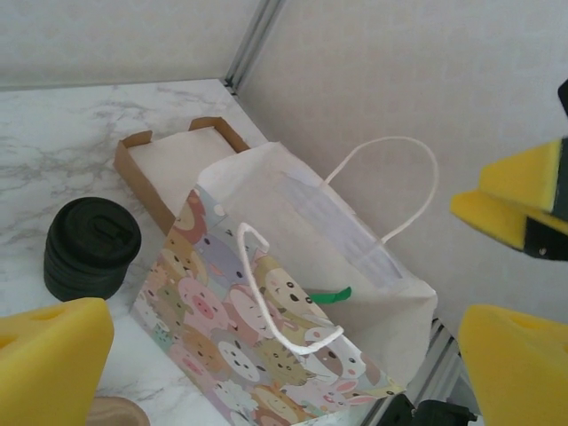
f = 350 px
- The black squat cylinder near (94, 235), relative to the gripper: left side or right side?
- left
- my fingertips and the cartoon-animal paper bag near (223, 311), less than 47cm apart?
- yes
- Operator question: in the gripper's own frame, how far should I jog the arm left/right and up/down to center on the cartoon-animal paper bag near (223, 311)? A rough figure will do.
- It's 2in left and 6in down in the gripper's frame.
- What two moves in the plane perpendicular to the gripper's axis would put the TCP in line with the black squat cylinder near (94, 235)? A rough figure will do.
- In the gripper's frame, pointing the fingers straight at the black squat cylinder near (94, 235) calls for a shift of 8in left and 5in down.
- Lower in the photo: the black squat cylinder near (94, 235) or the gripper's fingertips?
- The gripper's fingertips are lower in the photo.
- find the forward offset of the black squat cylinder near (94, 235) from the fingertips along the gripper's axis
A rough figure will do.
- That'd be 9in.
